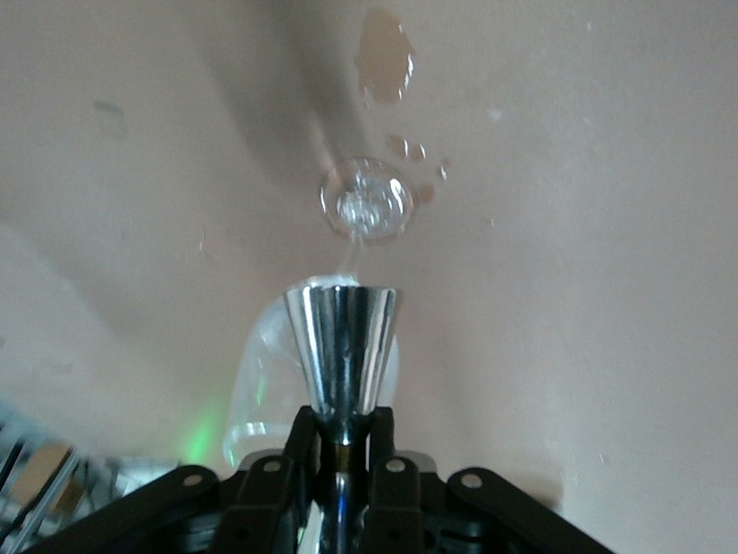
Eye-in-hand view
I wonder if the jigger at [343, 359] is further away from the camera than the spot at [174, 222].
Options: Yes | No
No
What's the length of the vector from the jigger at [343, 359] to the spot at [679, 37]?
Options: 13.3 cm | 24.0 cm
24.0 cm
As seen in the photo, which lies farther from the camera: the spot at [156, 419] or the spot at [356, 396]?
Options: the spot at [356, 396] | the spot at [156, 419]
the spot at [156, 419]
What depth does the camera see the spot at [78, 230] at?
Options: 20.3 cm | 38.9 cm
38.9 cm
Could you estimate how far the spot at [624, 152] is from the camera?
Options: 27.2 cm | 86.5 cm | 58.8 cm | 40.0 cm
27.2 cm
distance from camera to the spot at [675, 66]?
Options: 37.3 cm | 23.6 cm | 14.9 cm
23.6 cm
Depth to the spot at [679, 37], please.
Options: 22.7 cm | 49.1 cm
22.7 cm
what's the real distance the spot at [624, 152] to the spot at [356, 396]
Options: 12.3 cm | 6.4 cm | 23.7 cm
23.7 cm
